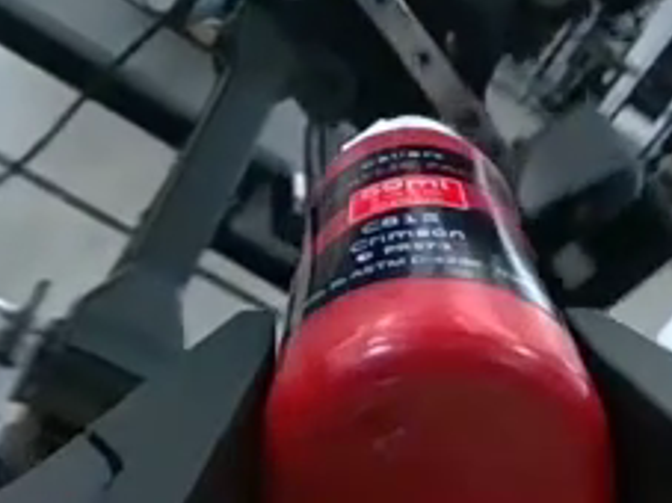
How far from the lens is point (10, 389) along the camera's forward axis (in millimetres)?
670

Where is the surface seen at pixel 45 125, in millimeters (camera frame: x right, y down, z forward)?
(-937, -410, 3071)

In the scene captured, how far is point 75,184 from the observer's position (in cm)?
286.4

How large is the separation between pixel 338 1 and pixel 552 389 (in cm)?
19.0

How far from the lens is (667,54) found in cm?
465.6

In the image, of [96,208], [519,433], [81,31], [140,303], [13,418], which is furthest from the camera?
[96,208]

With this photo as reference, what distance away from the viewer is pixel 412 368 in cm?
8.1

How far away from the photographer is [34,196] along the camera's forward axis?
2.691m

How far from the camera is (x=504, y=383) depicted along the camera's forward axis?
0.081 m

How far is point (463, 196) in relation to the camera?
112mm

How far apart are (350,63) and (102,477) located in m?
0.206

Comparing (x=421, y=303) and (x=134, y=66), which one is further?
(x=134, y=66)

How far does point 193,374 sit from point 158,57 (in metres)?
0.989

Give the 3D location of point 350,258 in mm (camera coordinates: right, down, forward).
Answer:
(1, 1, 99)

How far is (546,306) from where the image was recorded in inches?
3.67

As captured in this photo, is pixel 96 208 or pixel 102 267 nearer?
pixel 102 267

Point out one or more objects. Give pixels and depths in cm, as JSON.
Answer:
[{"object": "red bottle", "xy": [427, 392], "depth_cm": 8.1}]

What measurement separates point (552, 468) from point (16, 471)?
570 millimetres
